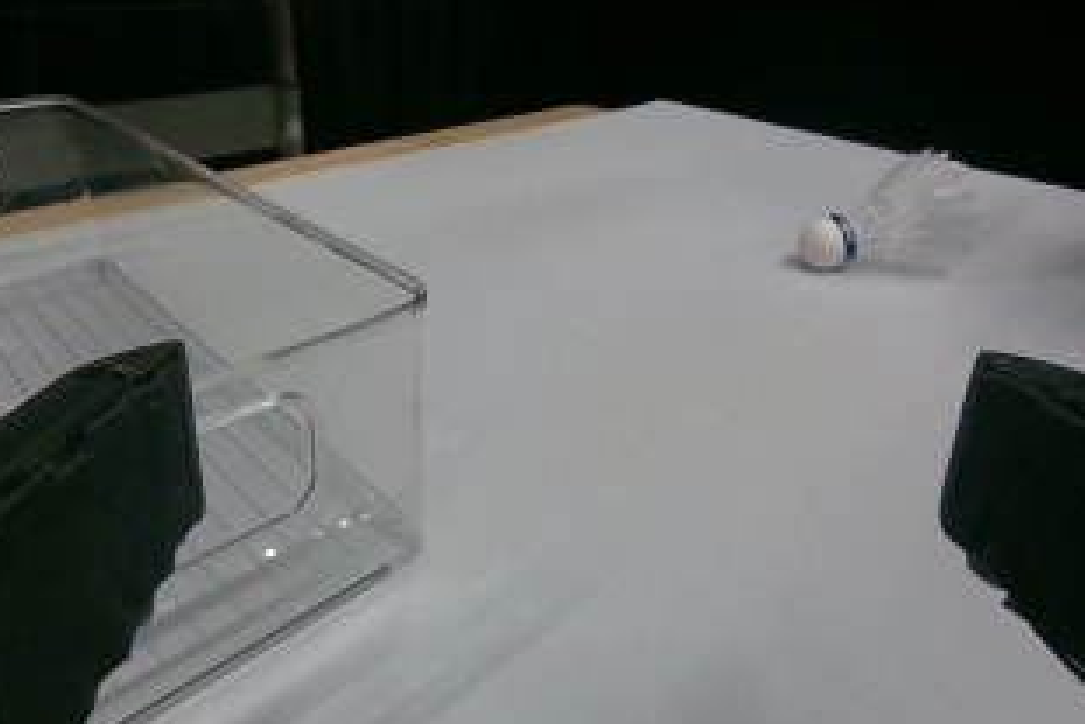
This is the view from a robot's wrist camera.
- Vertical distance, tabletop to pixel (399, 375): 0.06 m.
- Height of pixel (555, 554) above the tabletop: 0.00 m.
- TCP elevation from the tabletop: 0.09 m.
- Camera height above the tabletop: 0.16 m.
